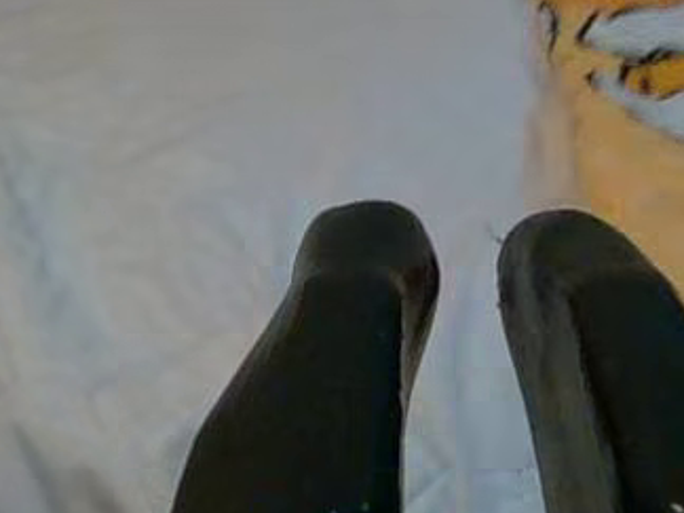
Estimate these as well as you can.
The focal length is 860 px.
Prompt: In the actual world, the spot at pixel (463, 108) is how far from the spot at pixel (58, 300)?
Response: 0.261 m

Prompt: In the actual world, the spot at pixel (148, 81) is how far from the spot at pixel (163, 321)?
Response: 0.293 m

Prompt: In the actual world, the spot at pixel (594, 136) is how far from the spot at pixel (174, 231)?
Response: 0.227 m

